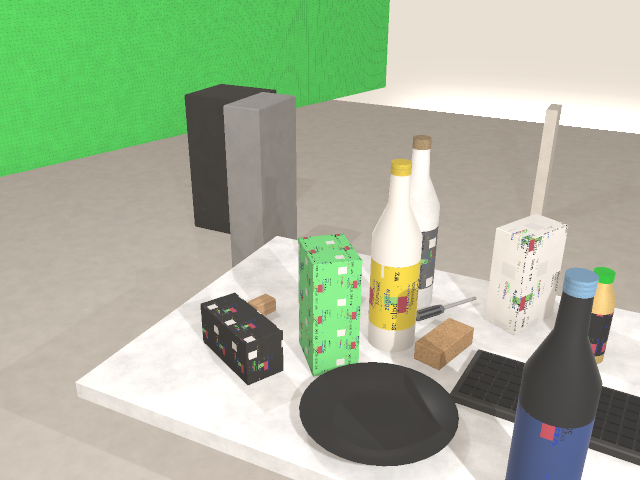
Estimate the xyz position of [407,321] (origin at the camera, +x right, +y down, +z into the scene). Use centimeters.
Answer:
(13.6, 12.6, 100.1)

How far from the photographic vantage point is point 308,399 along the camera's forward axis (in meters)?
0.881

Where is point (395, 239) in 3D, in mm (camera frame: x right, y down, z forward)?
(110, -1, 942)

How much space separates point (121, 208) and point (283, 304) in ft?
7.952

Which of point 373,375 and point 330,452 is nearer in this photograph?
point 330,452

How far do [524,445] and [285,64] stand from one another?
4892mm

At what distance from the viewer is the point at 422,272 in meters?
1.110

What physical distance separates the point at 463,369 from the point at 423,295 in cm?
18.6

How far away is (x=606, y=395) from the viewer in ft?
2.943

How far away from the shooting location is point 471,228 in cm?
314.5

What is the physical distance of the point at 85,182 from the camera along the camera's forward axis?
372.3cm

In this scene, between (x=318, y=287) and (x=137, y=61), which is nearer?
(x=318, y=287)

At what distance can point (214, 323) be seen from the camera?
98.3 centimetres

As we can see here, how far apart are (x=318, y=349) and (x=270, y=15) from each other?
14.714 feet

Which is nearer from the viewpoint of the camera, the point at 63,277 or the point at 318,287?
the point at 318,287

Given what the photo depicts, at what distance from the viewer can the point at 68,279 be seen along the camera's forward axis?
263.8 cm

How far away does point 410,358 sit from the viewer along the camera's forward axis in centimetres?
100.3
